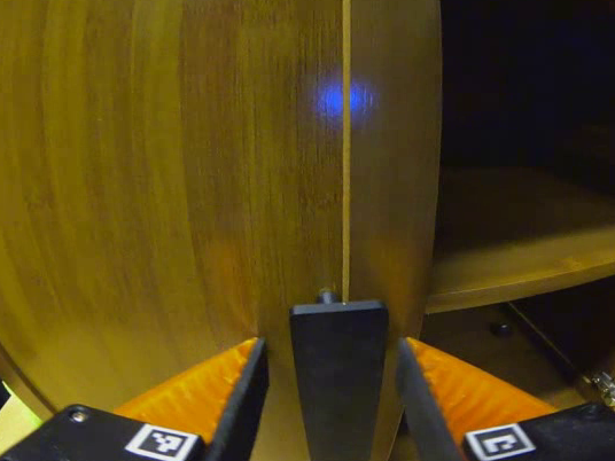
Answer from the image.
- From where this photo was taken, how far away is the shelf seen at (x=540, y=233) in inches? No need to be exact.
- 8 inches
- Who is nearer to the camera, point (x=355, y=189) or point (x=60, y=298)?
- Point (x=355, y=189)
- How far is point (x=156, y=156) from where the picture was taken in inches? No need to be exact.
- 4 inches
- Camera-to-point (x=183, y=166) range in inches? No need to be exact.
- 5 inches
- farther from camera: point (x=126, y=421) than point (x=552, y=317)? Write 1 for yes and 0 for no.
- 0
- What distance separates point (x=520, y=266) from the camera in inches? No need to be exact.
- 6 inches
